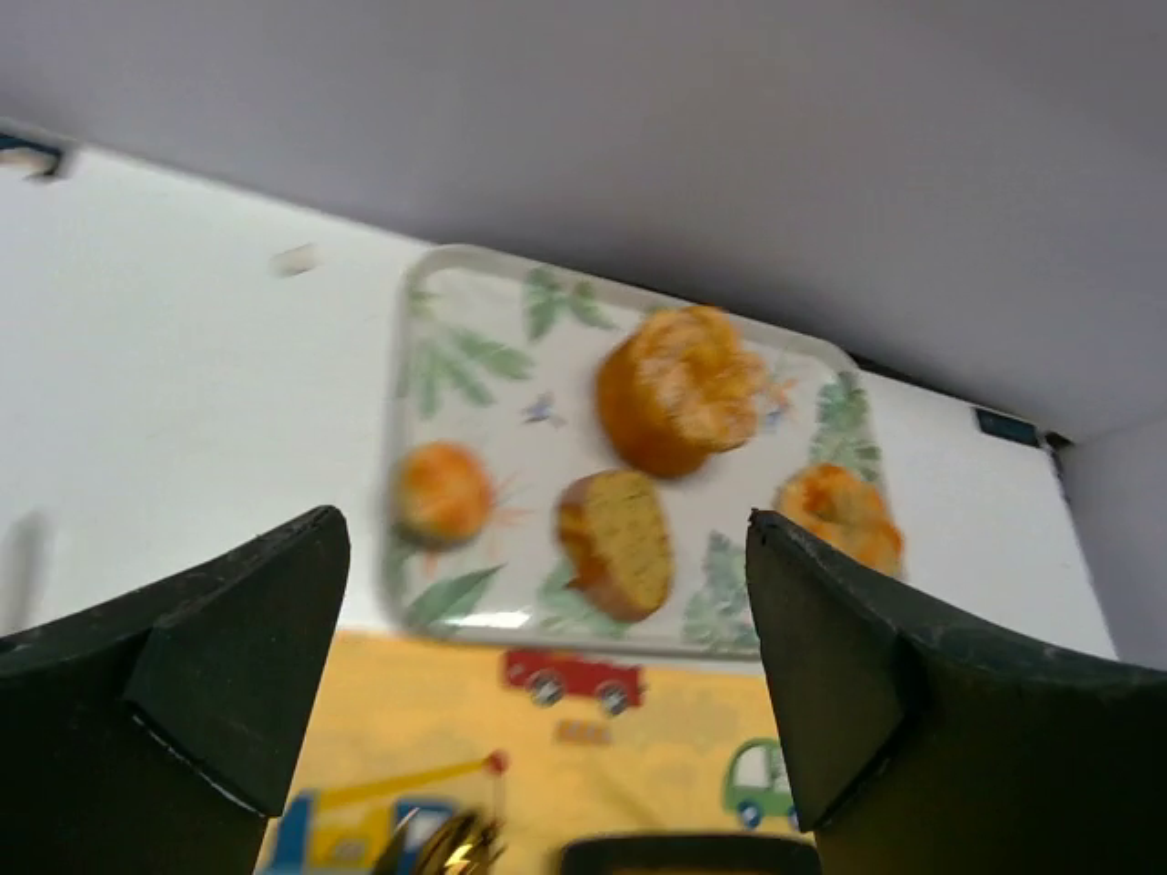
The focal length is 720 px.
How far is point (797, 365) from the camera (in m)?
0.689
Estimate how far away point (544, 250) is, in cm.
60.7
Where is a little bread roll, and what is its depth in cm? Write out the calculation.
Location: (613, 533)
Edges: (598, 475), (636, 621)
Size in the image = √((636 - 598)² + (621 - 475)²) = 151 px
True size ≈ 10.5 cm
Distance = focal length × true size / size in the image = 720 × 10.5 / 151 = 50.1 cm
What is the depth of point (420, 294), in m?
0.545
